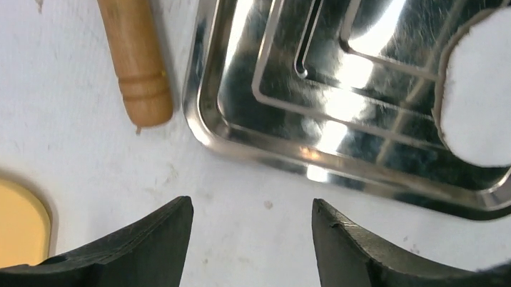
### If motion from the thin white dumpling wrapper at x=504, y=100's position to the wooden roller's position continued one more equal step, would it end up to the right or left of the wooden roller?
Left.

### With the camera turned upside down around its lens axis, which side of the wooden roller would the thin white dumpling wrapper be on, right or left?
Left.

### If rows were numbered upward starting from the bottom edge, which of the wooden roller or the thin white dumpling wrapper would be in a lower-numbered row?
The thin white dumpling wrapper.

